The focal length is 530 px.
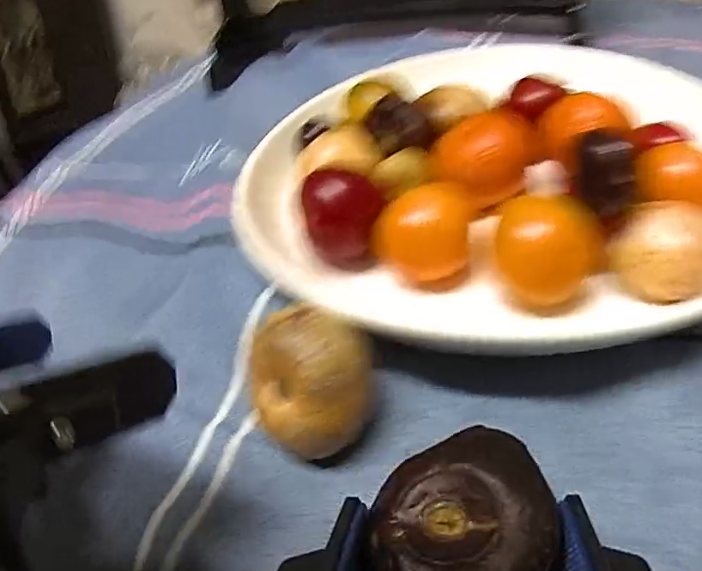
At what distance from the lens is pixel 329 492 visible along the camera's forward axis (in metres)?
0.150

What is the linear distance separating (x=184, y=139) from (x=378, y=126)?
0.223 metres

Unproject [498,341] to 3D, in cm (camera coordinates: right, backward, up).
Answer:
(3.9, -13.6, -1.5)

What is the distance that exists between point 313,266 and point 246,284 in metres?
0.031

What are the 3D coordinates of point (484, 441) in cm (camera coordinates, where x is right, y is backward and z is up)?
(3.0, -11.2, -3.5)

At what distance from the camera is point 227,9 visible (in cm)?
50.0

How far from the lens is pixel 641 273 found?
0.155 meters

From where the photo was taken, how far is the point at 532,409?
153 millimetres

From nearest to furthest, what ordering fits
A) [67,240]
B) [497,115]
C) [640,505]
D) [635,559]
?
[635,559]
[640,505]
[497,115]
[67,240]

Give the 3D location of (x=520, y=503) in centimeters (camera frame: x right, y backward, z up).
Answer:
(3.4, -9.7, -4.4)

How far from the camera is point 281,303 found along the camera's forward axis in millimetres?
207

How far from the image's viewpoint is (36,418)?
0.088 m

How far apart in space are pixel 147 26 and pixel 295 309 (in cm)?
161.7

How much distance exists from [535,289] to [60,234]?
31.8cm

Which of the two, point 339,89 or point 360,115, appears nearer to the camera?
point 360,115

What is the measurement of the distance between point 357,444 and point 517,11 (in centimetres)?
42.9

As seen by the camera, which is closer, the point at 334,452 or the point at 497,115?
the point at 334,452

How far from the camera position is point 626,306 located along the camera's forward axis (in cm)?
16.4

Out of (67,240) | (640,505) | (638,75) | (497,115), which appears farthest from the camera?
(67,240)

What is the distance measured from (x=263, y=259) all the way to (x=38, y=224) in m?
0.279

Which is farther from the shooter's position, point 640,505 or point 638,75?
point 638,75

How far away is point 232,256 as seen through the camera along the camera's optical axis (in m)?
0.237

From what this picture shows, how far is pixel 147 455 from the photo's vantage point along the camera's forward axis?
178 millimetres
